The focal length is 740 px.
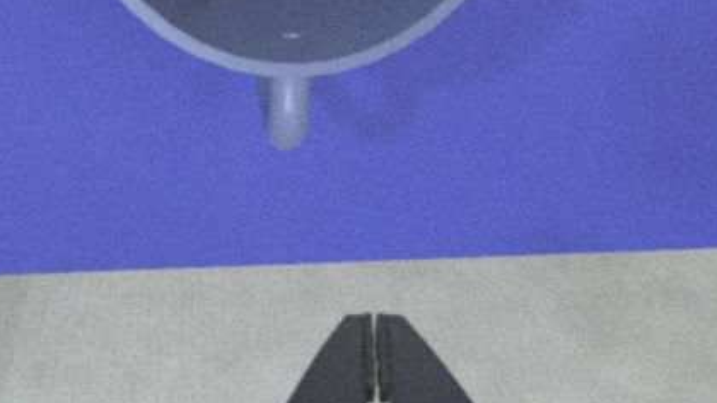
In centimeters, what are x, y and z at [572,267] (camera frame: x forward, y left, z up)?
(91.8, -25.8, -8.0)

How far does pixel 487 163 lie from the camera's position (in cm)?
29.7

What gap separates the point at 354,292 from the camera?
83.5cm

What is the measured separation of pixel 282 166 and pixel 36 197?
9.2 centimetres

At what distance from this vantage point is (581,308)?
2.810ft

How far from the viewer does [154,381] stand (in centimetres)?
69.7

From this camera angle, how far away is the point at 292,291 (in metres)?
0.83

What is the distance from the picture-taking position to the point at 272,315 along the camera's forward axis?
79.1 cm

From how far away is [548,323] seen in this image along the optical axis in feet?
2.72

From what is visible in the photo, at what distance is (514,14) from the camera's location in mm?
262

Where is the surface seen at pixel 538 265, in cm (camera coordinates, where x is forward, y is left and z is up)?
(91.4, -21.6, -7.8)

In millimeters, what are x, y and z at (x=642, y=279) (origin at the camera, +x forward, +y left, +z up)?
(913, -338, -93)

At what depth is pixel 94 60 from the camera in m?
0.24
